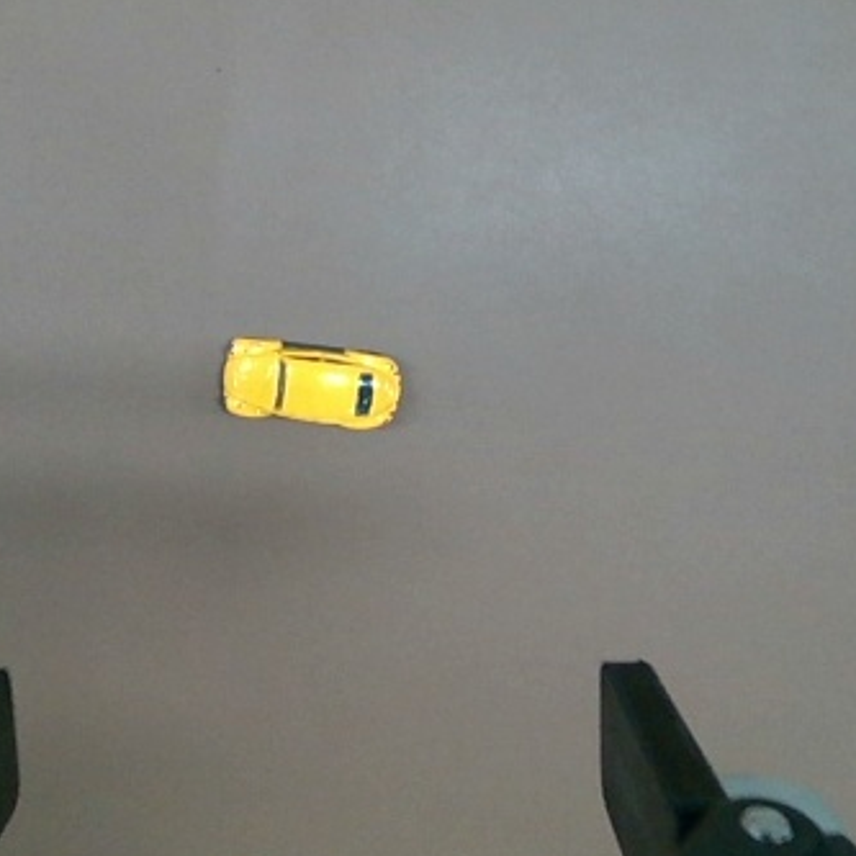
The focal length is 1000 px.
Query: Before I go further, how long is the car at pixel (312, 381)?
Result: 107 mm.
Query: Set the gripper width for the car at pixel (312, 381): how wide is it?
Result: 43 mm.
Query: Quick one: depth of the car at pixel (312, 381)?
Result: 573 mm.
